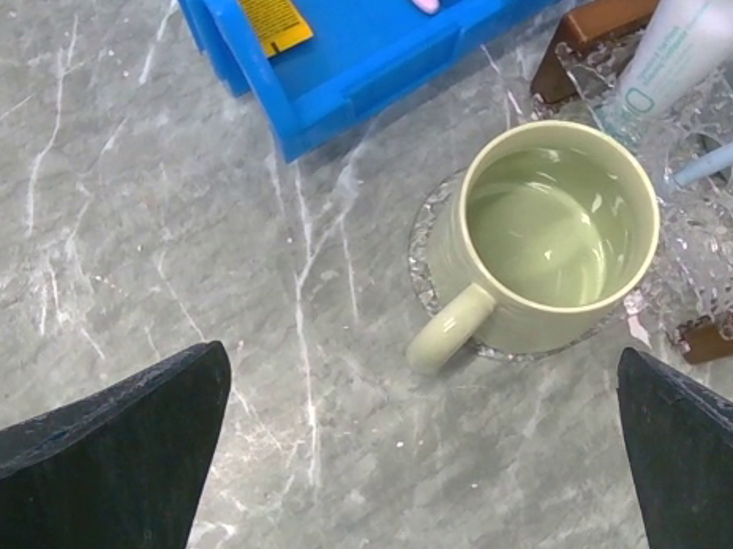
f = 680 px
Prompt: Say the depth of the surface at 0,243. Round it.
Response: 15 in

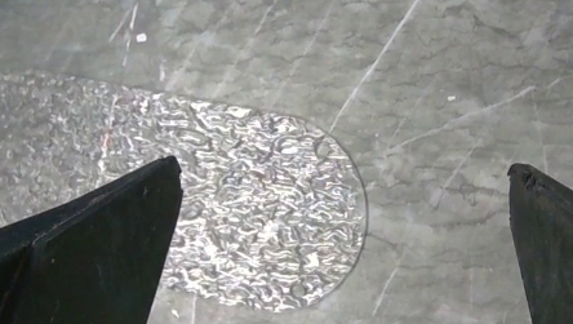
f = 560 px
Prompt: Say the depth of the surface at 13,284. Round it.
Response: 3 in

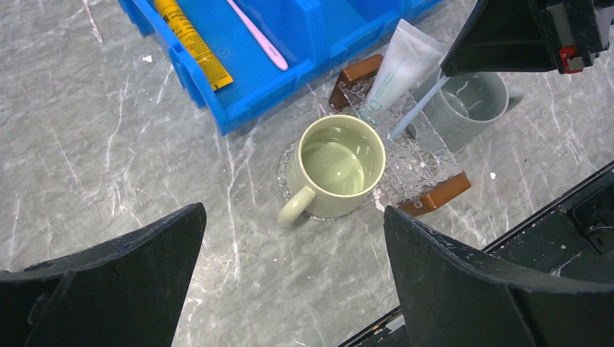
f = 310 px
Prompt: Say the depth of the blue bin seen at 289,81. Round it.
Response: 15 in

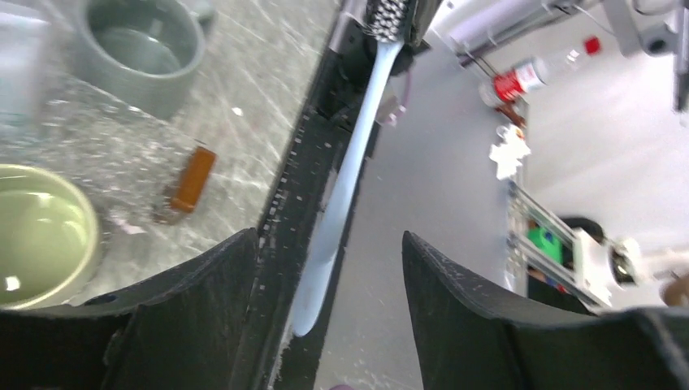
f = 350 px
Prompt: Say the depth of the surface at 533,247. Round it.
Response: 30 in

